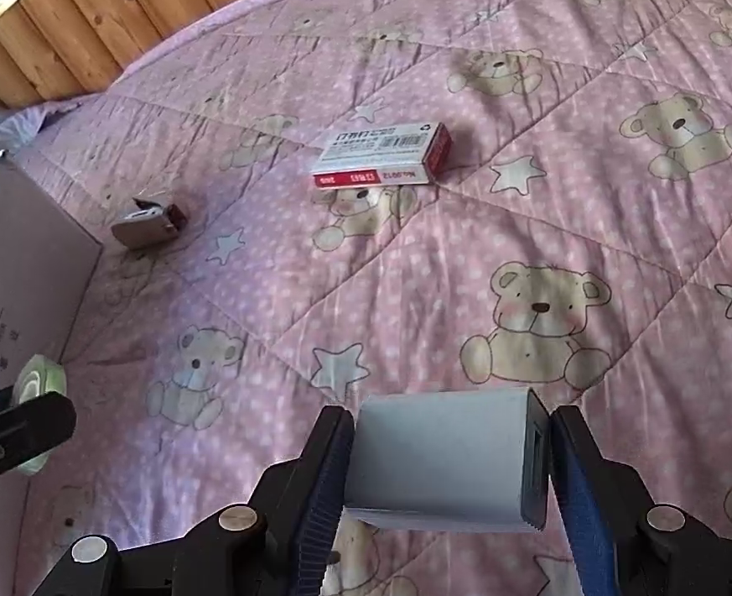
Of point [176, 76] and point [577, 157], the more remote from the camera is point [176, 76].
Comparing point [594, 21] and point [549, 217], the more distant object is point [594, 21].
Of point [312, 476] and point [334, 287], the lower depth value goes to point [312, 476].
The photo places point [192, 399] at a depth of 25.3cm.
